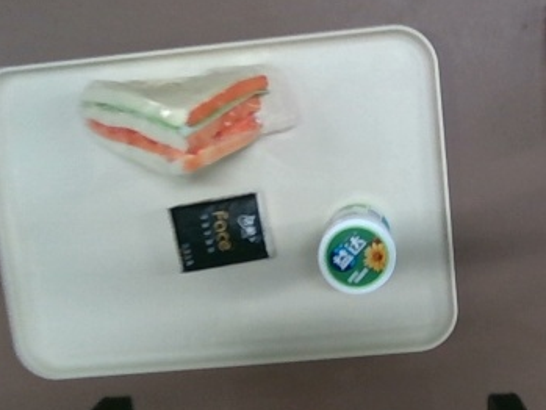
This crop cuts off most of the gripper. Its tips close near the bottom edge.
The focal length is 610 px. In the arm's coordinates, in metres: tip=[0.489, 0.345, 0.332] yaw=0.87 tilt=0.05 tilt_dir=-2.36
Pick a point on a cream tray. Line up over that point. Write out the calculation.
Cream tray: pixel (83, 285)
Going straight down, the gripper lands at: (363, 223)
Error right in the picture ≈ -0.245 m
Error up in the picture ≈ -0.064 m
Picture right, in the arm's axes = (cos(yaw), sin(yaw)) = (cos(0.87), sin(0.87)) = (0.645, 0.764)
Picture up, in the arm's axes = (-sin(yaw), cos(yaw)) = (-0.764, 0.645)
Move = error right * picture right + error up * picture up = -0.245 * (0.645, 0.764) + (-0.064) * (-0.764, 0.645) = (-0.109, -0.228) m
Target = tip + move = (0.489, 0.345) + (-0.109, -0.228) = (0.380, 0.117) m
Length of the move = sqrt((-0.109)^2 + (-0.228)^2) = 0.253 m
Lined up to begin with (within 0.02 m)? 0.253 >= 0.02, so no
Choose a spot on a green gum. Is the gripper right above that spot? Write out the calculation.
Green gum: pixel (354, 249)
Going straight down, the gripper lands at: (363, 223)
Error right in the picture ≈ -0.007 m
Error up in the picture ≈ -0.019 m
Picture right, in the arm's axes = (cos(yaw), sin(yaw)) = (cos(0.87), sin(0.87)) = (0.645, 0.764)
Picture up, in the arm's axes = (-sin(yaw), cos(yaw)) = (-0.764, 0.645)
Move = error right * picture right + error up * picture up = -0.007 * (0.645, 0.764) + (-0.019) * (-0.764, 0.645) = (0.010, -0.018) m
Target = tip + move = (0.489, 0.345) + (0.010, -0.018) = (0.499, 0.327) m
Length of the move = sqrt(0.010^2 + (-0.018)^2) = 0.021 m
Lined up (within 0.02 m)? 0.021 >= 0.02, so no
